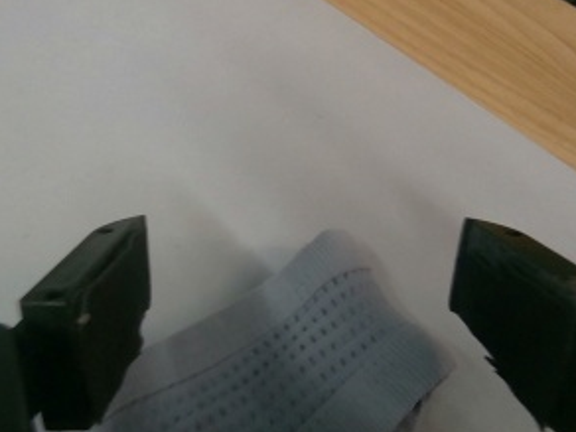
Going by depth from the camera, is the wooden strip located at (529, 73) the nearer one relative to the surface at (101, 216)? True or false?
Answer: False
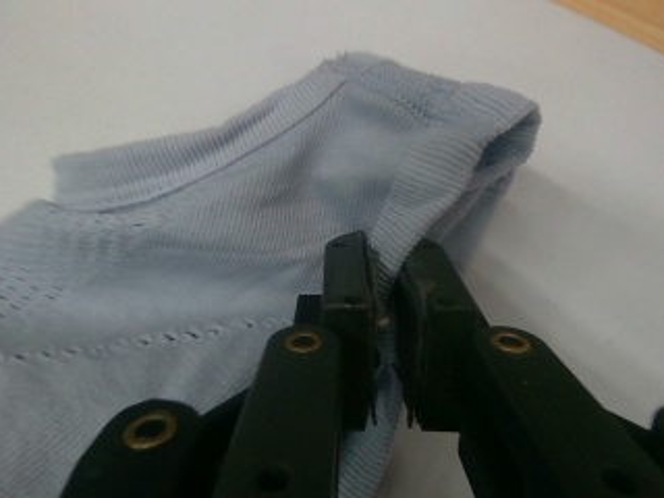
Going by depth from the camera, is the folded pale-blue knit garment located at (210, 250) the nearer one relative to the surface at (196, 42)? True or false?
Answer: True
